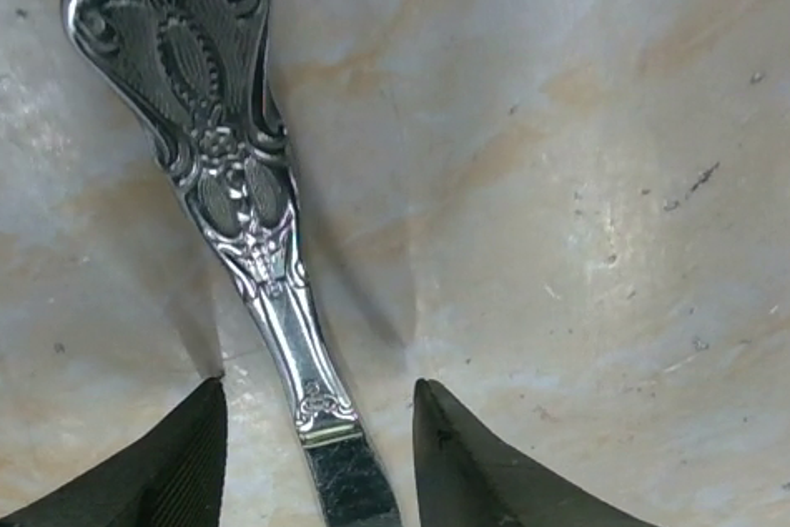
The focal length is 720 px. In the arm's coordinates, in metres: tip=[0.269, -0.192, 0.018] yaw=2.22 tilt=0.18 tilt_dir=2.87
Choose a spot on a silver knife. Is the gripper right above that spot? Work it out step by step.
Silver knife: at (165, 2)
Going straight down, the gripper lands at: (321, 398)
Error right in the picture ≈ -0.020 m
Error up in the picture ≈ 0.083 m
Picture right, in the arm's axes = (cos(yaw), sin(yaw)) = (cos(2.22), sin(2.22)) = (-0.605, 0.797)
Picture up, in the arm's axes = (-sin(yaw), cos(yaw)) = (-0.797, -0.605)
Move = error right * picture right + error up * picture up = -0.020 * (-0.605, 0.797) + 0.083 * (-0.797, -0.605) = (-0.054, -0.066) m
Goal = tip + move = (0.269, -0.192) + (-0.054, -0.066) = (0.215, -0.258) m
Distance to move = sqrt((-0.054)^2 + (-0.066)^2) = 0.085 m
Lined up (within 0.02 m)? 0.085 >= 0.02, so no
